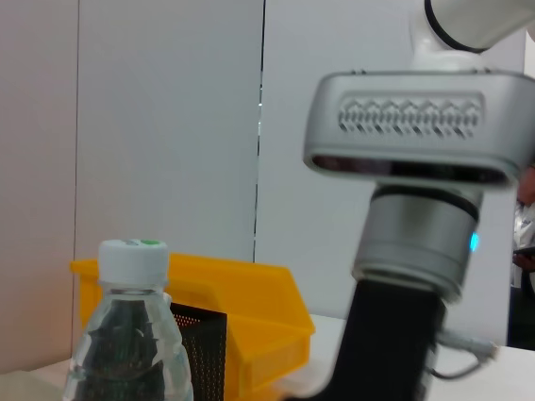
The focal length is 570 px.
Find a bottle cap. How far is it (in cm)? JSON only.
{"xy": [129, 262], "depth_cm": 25.2}
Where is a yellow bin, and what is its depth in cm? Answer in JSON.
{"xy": [269, 324], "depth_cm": 61.4}
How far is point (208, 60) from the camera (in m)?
0.881
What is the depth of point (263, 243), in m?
1.009
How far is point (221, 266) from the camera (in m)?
0.650
